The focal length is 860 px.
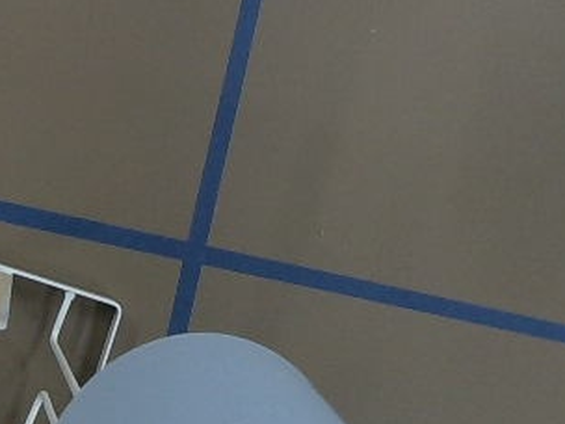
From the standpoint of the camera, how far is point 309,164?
439mm

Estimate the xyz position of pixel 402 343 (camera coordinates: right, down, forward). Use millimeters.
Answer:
(61, 68, 455)

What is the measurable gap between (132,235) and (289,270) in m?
0.081

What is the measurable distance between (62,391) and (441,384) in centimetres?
19.6

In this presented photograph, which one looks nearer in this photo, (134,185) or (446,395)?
(134,185)

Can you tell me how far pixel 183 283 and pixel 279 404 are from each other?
10.29 inches

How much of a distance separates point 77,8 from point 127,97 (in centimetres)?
4.9

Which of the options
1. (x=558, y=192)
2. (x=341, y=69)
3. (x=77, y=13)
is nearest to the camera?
(x=77, y=13)

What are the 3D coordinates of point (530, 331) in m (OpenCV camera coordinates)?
(0.131, 0.064, 0.474)

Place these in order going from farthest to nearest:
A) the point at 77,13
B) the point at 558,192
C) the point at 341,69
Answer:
the point at 558,192, the point at 341,69, the point at 77,13

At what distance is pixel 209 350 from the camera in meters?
0.179

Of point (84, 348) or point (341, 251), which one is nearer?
point (84, 348)

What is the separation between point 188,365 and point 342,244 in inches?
10.89

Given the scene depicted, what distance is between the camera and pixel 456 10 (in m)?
0.456

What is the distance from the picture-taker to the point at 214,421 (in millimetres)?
156

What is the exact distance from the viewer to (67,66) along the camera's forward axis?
15.95 inches

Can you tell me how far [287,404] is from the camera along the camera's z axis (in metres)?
0.168

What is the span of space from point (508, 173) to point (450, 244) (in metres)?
0.049

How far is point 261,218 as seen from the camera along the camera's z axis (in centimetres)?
43.3

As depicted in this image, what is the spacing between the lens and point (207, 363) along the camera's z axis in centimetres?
17.4

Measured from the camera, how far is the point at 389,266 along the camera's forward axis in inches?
17.79

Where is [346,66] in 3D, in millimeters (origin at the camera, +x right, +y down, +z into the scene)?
(32, -74, 442)

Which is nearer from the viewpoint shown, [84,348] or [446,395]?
[84,348]
